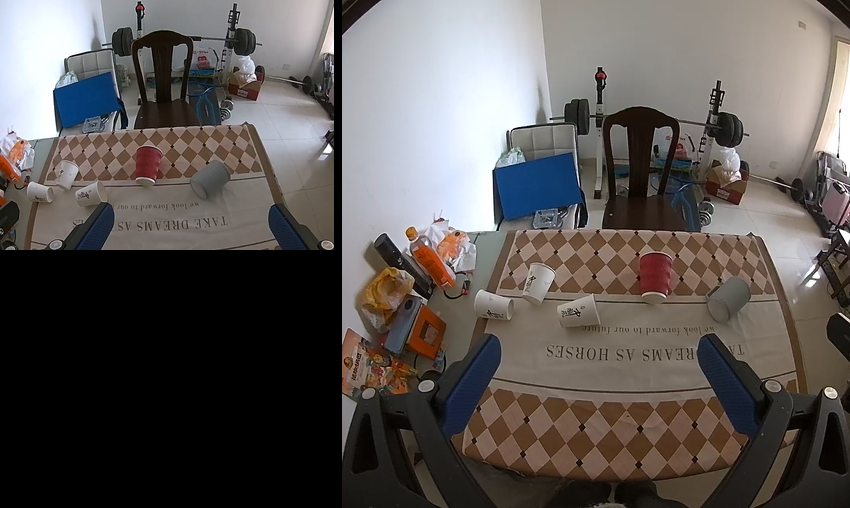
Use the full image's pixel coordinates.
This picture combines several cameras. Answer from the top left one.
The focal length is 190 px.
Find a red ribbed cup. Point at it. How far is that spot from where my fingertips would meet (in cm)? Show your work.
Where the fingertips would meet: at (192, 202), depth ≈ 12.9 cm
Red ribbed cup: at (148, 165), depth ≈ 58.0 cm
Ahead = object depth - fingertip depth = 58.0 - 12.9 = 45.1 cm
Right of the fingertips ≈ -13.5 cm
Down from the fingertips ≈ 1.0 cm
Distance = sqrt(ahead^2 + right^2 + down^2) = sqrt(45.1^2 + (-13.5)^2 + 1.0^2) = 47.1 cm
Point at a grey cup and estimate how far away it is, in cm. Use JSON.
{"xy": [210, 178], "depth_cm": 54.4}
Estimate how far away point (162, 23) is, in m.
1.87
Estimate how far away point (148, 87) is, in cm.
215.1
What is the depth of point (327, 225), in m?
1.20
